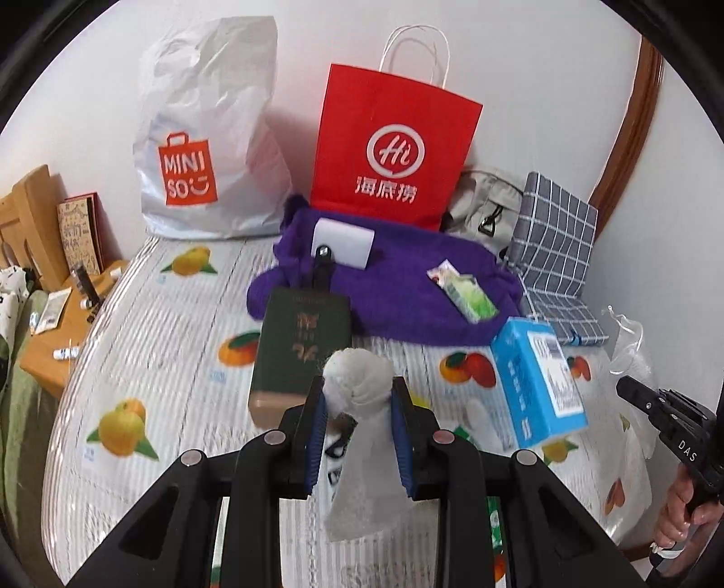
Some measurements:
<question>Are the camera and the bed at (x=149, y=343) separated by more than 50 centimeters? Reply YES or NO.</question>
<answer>NO</answer>
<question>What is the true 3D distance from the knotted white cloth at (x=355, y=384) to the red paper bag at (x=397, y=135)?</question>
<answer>36.1 centimeters</answer>
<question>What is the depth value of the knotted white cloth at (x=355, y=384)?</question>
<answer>12.4 centimeters</answer>
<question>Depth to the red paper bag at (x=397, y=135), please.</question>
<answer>33.5 centimeters</answer>
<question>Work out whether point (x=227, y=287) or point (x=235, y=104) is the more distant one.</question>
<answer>Point (x=227, y=287)</answer>
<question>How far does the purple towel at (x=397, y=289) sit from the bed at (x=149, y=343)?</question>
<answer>32.7 centimeters</answer>
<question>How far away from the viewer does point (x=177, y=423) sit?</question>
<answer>20.5 centimeters</answer>
